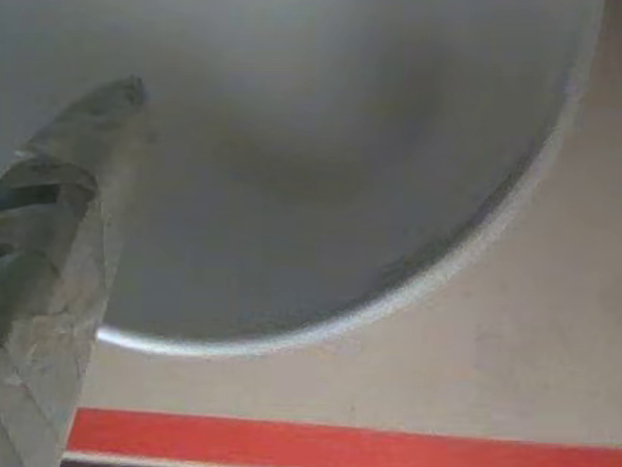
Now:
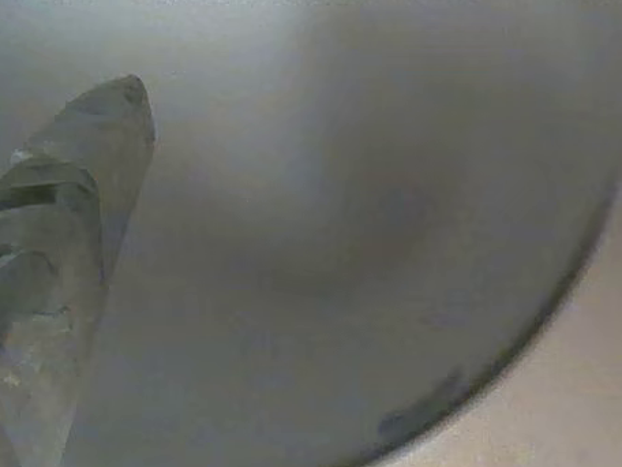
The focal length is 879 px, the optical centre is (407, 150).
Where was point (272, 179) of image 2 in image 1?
[280, 88]
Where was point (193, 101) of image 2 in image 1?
[207, 17]
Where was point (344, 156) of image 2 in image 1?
[345, 67]
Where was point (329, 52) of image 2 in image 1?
out of view
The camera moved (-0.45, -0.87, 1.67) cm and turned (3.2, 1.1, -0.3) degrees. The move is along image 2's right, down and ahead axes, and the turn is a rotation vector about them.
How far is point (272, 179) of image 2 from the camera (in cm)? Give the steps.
In image 1: (280, 88)
Lens distortion: small
With the camera's turn undone = (280, 88) rotated by (-3.2, -1.1, 0.3) degrees = (263, 136)
Disparity in y = 136 - 179 = -43 px
Pixels from centre = 136 - 150 = -14 px
Depth = (focal length * move down - pixels from centre * move ahead) / disparity = (879 * (-0.87) - (-14) * 1.67) / (-43) = (-764.73 - (-23.38)) / (-43) = -741.35 / (-43) = 17.2 cm
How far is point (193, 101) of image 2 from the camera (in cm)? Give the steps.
In image 1: (207, 17)
Lens distortion: small
With the camera's turn undone = (207, 17) rotated by (-3.2, -1.1, 0.3) degrees = (191, 65)
Disparity in y = 65 - 101 = -36 px
Pixels from centre = 65 - 150 = -85 px
Depth = (focal length * move down - pixels from centre * move ahead) / disparity = (879 * (-0.87) - (-85) * 1.67) / (-36) = (-764.73 - (-141.95)) / (-36) = -622.78 / (-36) = 17.3 cm
